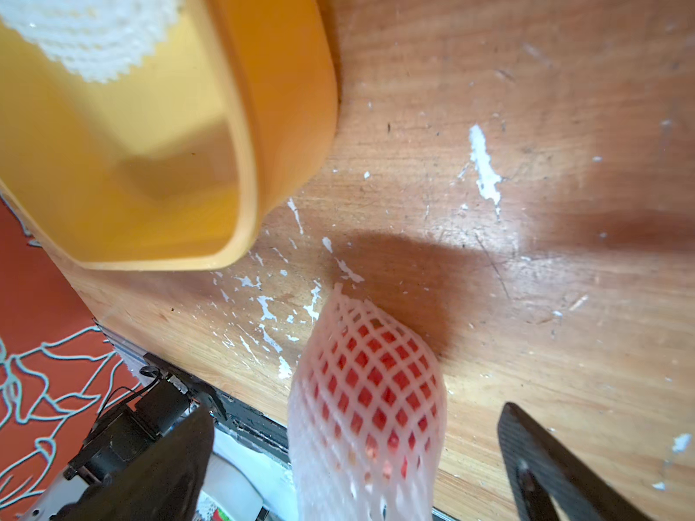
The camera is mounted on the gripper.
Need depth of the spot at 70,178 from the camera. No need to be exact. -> Roughly 22 cm.
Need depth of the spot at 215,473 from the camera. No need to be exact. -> Roughly 67 cm.
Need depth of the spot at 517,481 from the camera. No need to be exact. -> Roughly 9 cm.
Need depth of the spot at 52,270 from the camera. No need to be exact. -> Roughly 58 cm.
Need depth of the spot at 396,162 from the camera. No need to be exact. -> Roughly 12 cm.
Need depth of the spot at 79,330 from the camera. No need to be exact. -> Roughly 63 cm.
